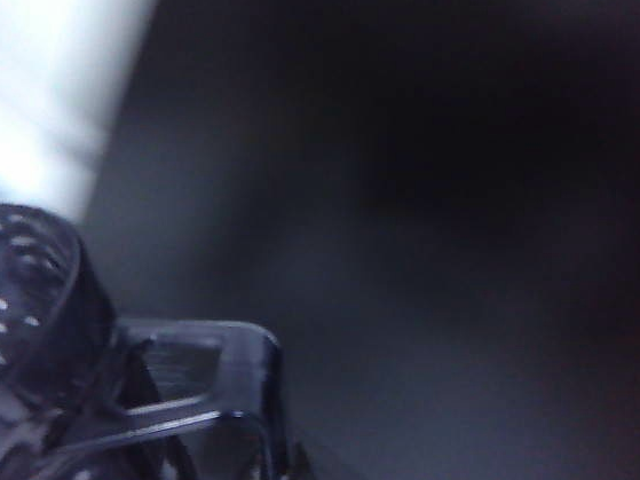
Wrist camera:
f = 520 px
Tell me the distance from the viewpoint to the point at (x=439, y=113).
a: 35 cm
b: 21 cm
b: 21 cm

Less than 20 cm between the lens and the point at (x=100, y=83)?
a: Yes
b: No
b: No

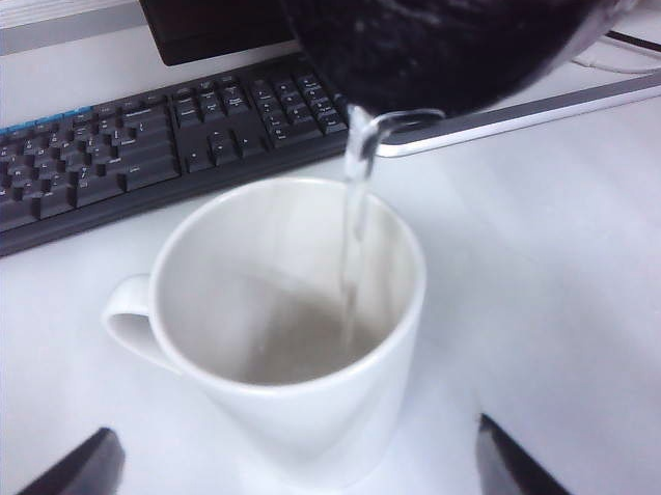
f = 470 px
Tell me the distance from the viewpoint to the keyboard at pixel (x=156, y=133).
a: 11 cm
b: 36 cm
c: 16 cm
d: 24 cm
b: 36 cm

Less than 80 cm between the lens and the point at (x=211, y=76)?
a: No
b: Yes
b: Yes

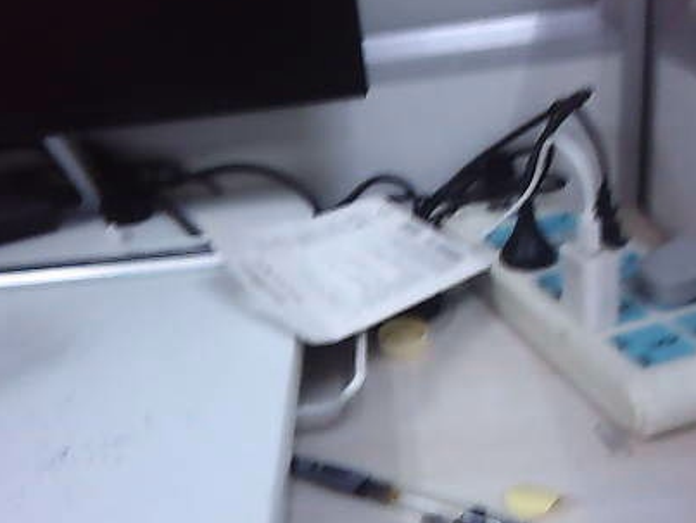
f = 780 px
Tell me the distance from the viewpoint to the point at (x=175, y=69).
a: 51 cm
b: 14 cm
c: 26 cm
a: 51 cm

Less than 13 cm between the lens and the point at (x=61, y=489)?
a: No
b: Yes
a: No

